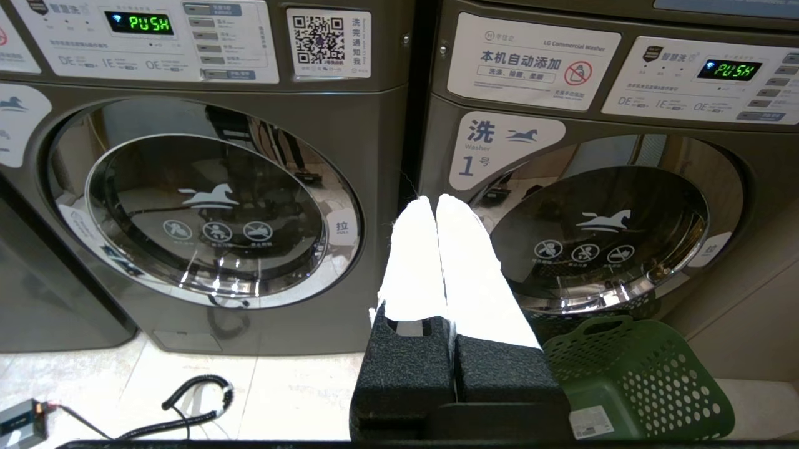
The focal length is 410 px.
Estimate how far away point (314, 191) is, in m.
0.70
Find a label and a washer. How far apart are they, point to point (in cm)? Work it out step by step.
Label: at (534, 64), depth ≈ 50.6 cm
Washer: at (201, 156), depth ≈ 64.4 cm
Offset in the image plane ≈ 49.1 cm
Depth offset = 64.4 - 50.6 = 13.8 cm
Straight-line distance = sqrt(offset in the image plane^2 + depth offset^2) = sqrt(49.1^2 + 13.8^2) = 51.0 cm
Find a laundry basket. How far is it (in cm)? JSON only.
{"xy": [645, 393], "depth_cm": 108.9}
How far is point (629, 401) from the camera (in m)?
1.14
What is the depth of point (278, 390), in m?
1.12
